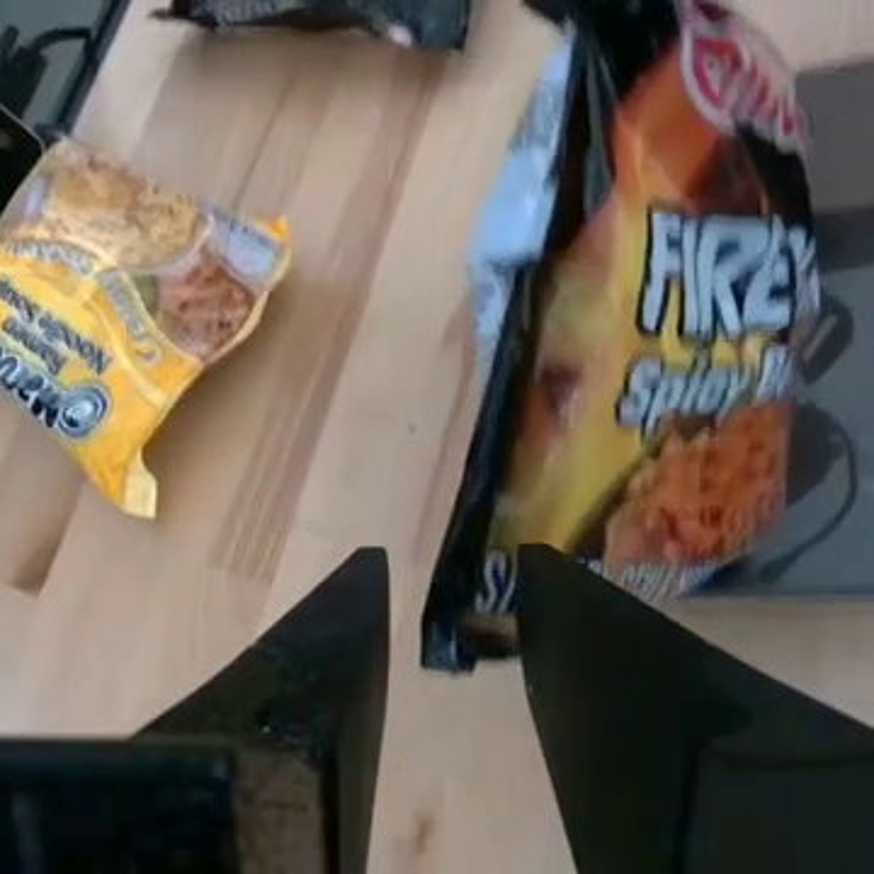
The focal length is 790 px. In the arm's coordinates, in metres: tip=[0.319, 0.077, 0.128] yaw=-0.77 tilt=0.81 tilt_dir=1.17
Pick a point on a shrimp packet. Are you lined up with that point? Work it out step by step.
Shrimp packet: pixel (630, 440)
Spot straight below the gripper: (459, 583)
Error right in the image ≈ 0.026 m
Error up in the image ≈ 0.021 m
Image right, in the arm's axes = (cos(yaw), sin(yaw)) = (cos(-0.77), sin(-0.77)) = (0.718, -0.696)
Image up, in the arm's axes = (-sin(yaw), cos(yaw)) = (0.696, 0.718)
Move = error right × image right + error up × image up = 0.026 × (0.718, -0.696) + 0.021 × (0.696, 0.718) = (0.033, -0.003) m
Goal = tip + move = (0.319, 0.077) + (0.033, -0.003) = (0.352, 0.074) m
Distance to move = √(0.033² + (-0.003)²) = 0.033 m
Lined up (within 0.02 m)? 0.033 ≥ 0.02, so no
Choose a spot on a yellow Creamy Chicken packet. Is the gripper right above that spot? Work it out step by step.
Yellow Creamy Chicken packet: pixel (117, 282)
Spot straight below the gripper: (459, 583)
Error right in the image ≈ -0.148 m
Error up in the image ≈ 0.139 m
Image right, in the arm's axes = (cos(yaw), sin(yaw)) = (cos(-0.77), sin(-0.77)) = (0.718, -0.696)
Image up, in the arm's axes = (-sin(yaw), cos(yaw)) = (0.696, 0.718)
Move = error right × image right + error up × image up = -0.148 × (0.718, -0.696) + 0.139 × (0.696, 0.718) = (-0.010, 0.203) m
Goal = tip + move = (0.319, 0.077) + (-0.010, 0.203) = (0.309, 0.280) m
Distance to move = √((-0.010)² + 0.203²) = 0.203 m
Lined up (within 0.02 m)? 0.203 ≥ 0.02, so no
